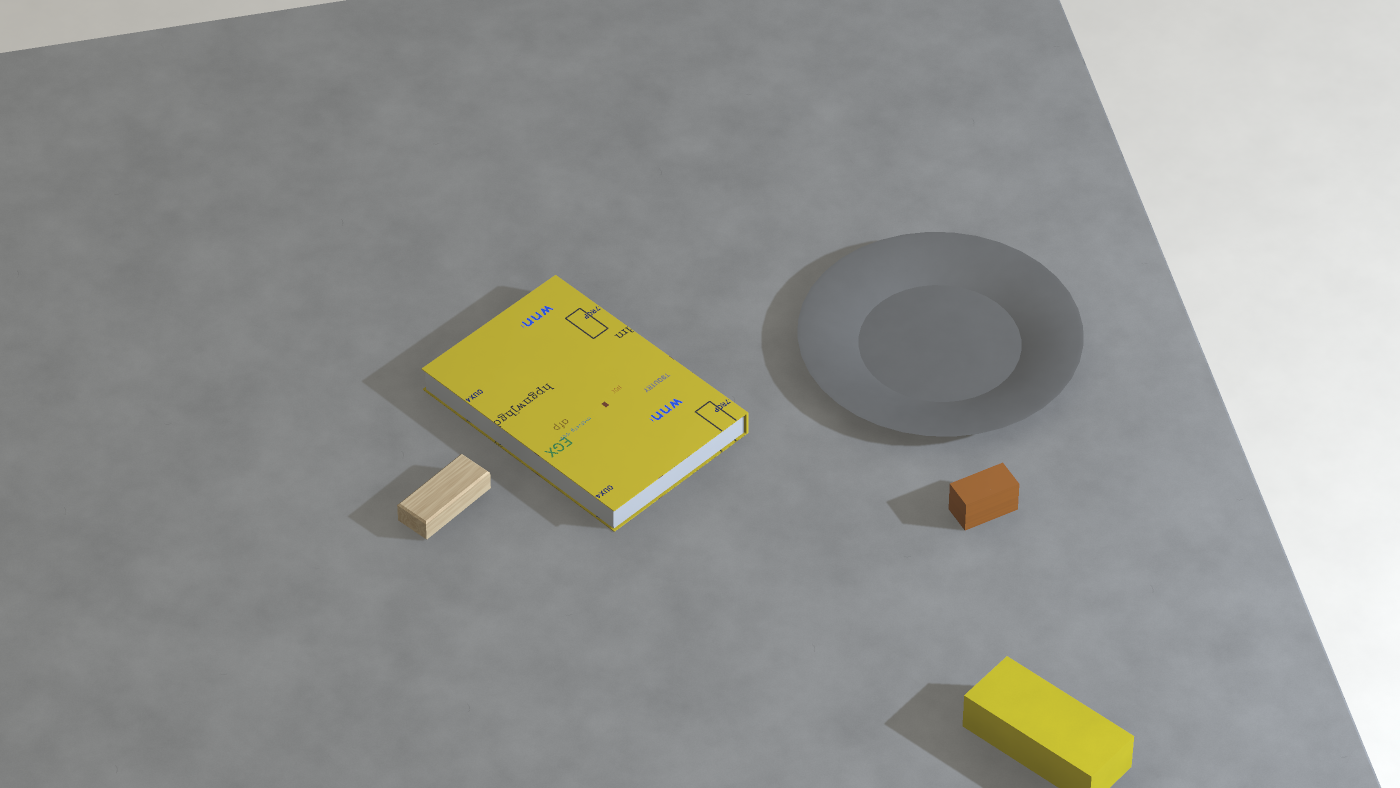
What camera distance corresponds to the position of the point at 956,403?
3869 millimetres

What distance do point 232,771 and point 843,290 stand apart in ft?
2.011

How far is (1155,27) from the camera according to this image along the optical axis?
5.179 m

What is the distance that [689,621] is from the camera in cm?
373.2

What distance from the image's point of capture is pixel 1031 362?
3.893 metres

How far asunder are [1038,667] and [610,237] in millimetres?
516

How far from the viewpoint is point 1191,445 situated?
3.847 meters

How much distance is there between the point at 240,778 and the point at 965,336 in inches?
25.60

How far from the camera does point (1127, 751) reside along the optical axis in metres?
3.622

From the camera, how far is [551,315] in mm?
3907

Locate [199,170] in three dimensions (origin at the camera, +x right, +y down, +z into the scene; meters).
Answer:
(-0.375, -0.168, 4.044)

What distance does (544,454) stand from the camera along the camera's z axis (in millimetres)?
3811

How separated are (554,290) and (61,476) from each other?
1.262ft

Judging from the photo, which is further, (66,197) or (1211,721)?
(66,197)

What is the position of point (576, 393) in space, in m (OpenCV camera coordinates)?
(-0.088, 0.000, 3.853)

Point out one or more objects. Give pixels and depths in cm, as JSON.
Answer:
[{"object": "plate", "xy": [940, 334], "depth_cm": 391.8}]

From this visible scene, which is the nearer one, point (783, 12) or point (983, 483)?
point (983, 483)
